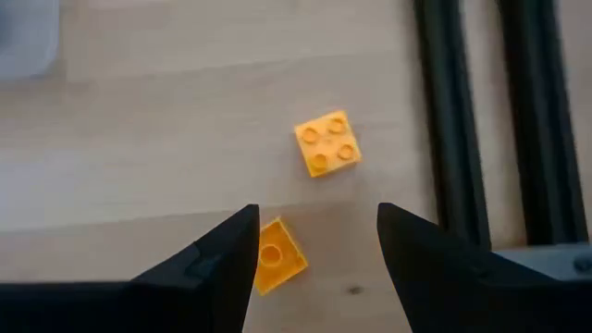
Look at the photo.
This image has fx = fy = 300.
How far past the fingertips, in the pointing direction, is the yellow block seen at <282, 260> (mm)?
I'd say 48 mm.
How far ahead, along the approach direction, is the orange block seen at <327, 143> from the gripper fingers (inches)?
The orange block seen at <327, 143>: 3.0 in.
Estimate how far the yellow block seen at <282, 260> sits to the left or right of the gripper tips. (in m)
0.019 m to the left, approximately.
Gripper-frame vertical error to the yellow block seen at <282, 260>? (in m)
Go 0.056 m down.
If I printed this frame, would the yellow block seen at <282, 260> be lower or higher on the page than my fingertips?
The yellow block seen at <282, 260> is lower in the frame.
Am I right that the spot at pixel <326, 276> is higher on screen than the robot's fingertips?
No.
